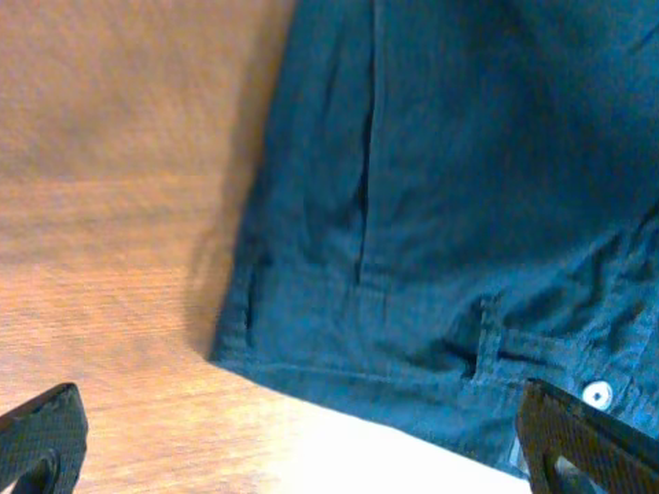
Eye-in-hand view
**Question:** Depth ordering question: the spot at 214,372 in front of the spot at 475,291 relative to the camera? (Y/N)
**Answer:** Y

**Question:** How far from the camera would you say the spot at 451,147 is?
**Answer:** 24.3 cm

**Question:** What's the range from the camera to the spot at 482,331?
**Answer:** 23.8 cm

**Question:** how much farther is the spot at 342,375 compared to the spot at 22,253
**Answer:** 4.4 cm

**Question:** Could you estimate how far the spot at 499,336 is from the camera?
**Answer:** 24.1 cm

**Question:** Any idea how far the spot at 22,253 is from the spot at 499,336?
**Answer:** 22.7 cm

